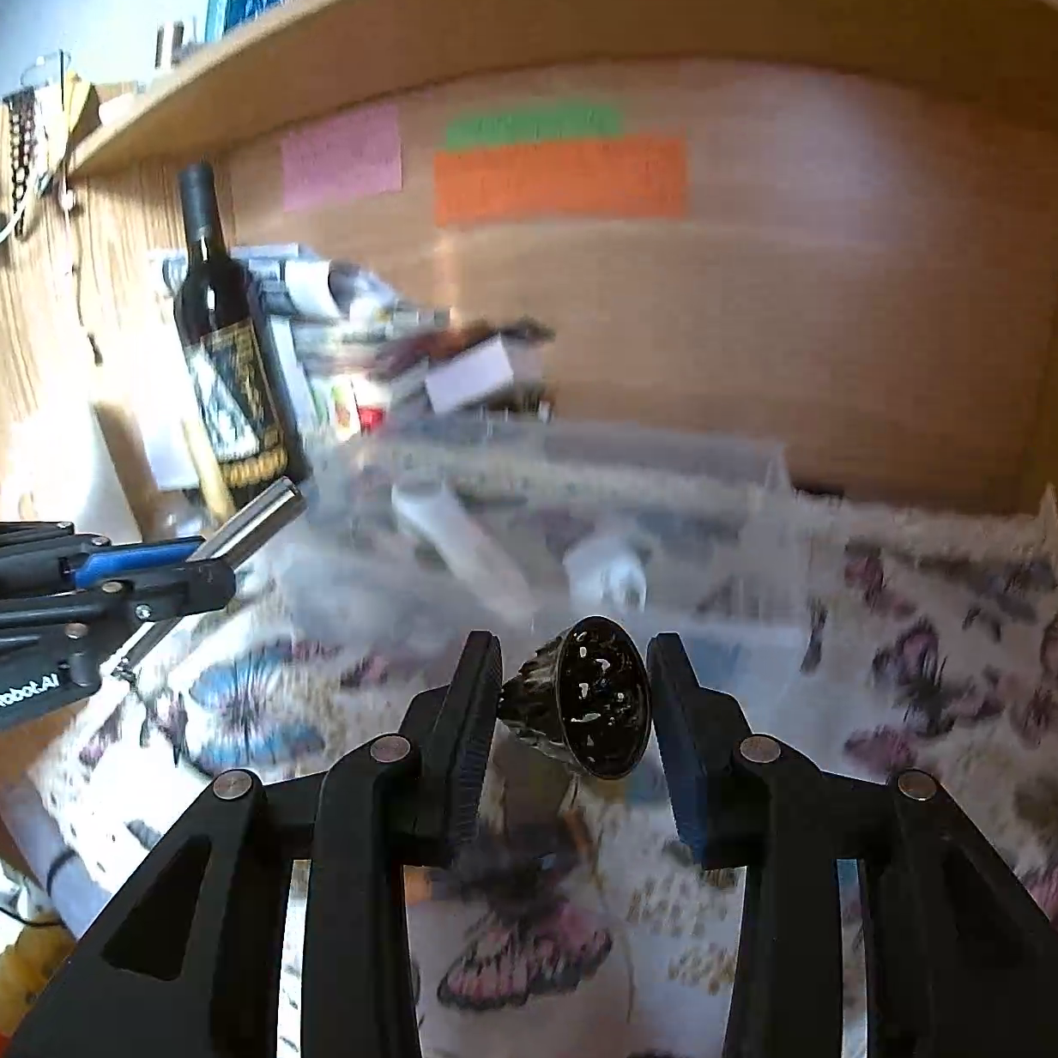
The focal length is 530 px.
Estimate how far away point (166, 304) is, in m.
0.360
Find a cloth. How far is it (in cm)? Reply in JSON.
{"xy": [1013, 683], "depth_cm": 20.9}
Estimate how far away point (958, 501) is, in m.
0.370
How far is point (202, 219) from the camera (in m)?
0.251
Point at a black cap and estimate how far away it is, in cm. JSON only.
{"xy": [584, 709], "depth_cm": 11.0}
